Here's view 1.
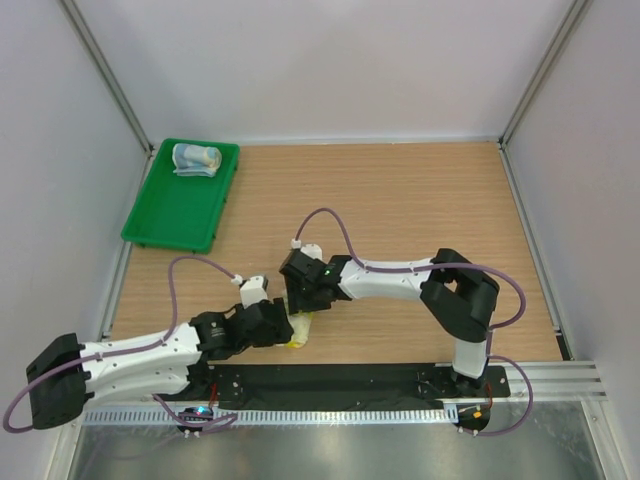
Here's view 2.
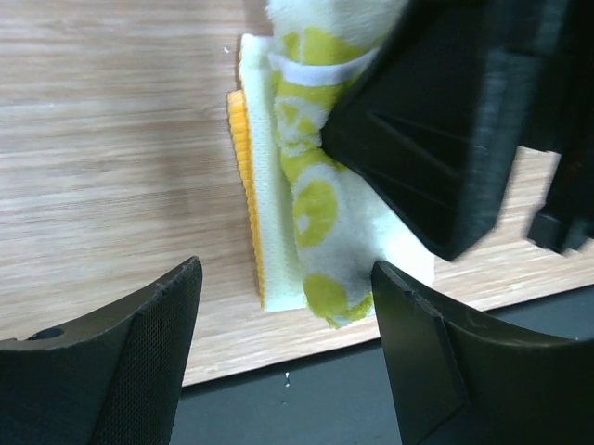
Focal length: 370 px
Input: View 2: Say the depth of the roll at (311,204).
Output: approx. 14cm
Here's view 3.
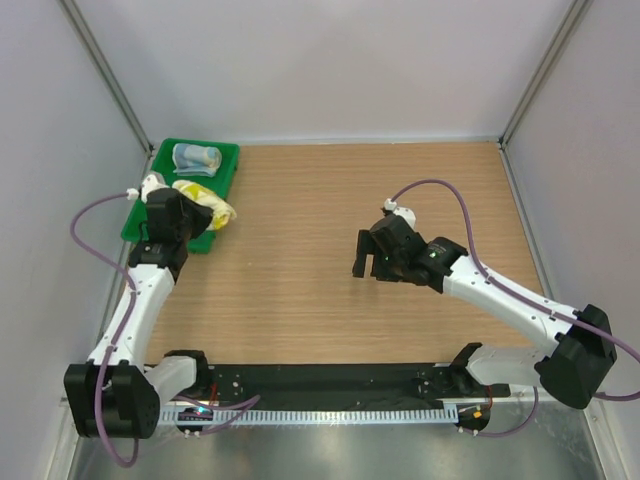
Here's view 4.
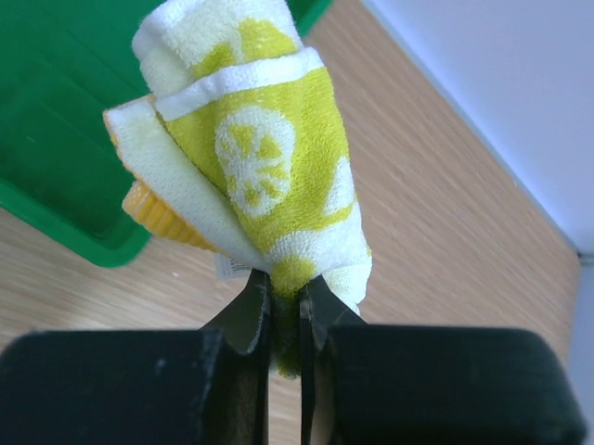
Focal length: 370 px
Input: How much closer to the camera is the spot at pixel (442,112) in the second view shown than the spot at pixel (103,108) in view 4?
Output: 19cm
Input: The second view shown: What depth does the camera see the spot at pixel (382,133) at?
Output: approx. 11cm
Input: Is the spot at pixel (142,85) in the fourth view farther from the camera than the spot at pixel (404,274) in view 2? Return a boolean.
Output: true
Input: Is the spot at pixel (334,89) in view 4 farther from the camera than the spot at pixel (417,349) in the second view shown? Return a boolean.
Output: true
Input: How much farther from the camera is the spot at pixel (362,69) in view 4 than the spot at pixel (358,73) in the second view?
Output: 33cm
